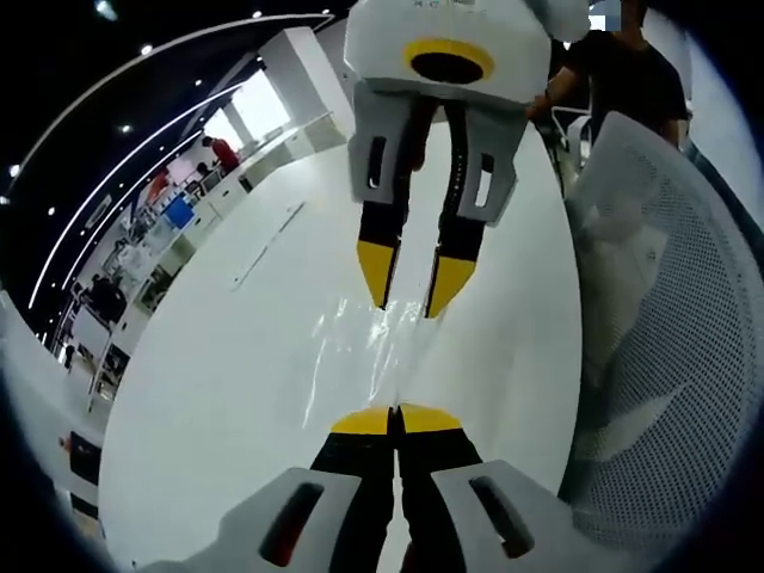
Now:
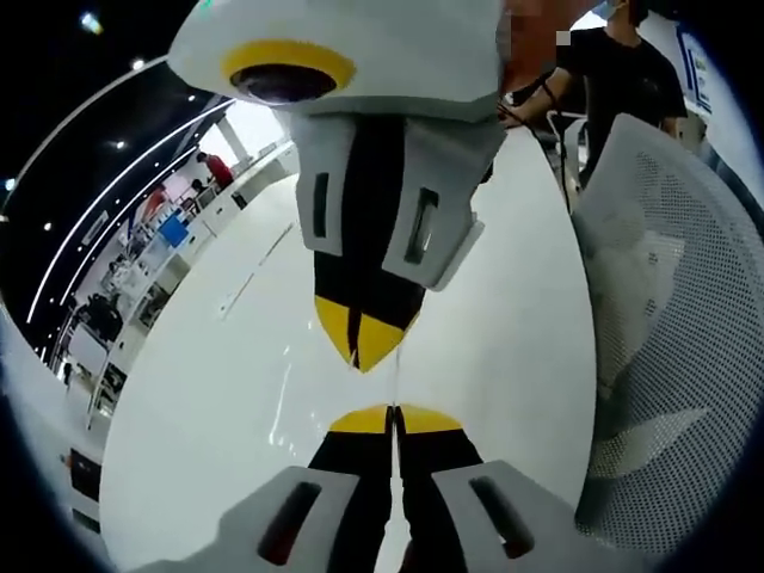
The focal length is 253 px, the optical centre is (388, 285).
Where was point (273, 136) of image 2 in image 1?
[280, 121]
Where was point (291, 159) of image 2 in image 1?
[299, 142]
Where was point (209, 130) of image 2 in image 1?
[214, 115]
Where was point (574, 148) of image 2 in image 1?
[577, 143]
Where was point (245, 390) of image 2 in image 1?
[259, 351]
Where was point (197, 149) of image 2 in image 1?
[202, 133]
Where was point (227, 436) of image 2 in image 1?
[240, 395]
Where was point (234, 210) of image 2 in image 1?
[240, 193]
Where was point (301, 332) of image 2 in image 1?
[316, 296]
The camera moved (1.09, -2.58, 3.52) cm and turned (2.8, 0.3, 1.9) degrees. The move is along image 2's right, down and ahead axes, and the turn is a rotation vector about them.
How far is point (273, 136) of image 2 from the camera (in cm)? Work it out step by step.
Match in image 1: (280, 121)
Lens distortion: too large to triangulate
Depth ~ 437.2 cm
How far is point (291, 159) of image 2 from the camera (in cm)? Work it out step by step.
Match in image 1: (299, 142)
Lens distortion: too large to triangulate
Depth ~ 288.6 cm
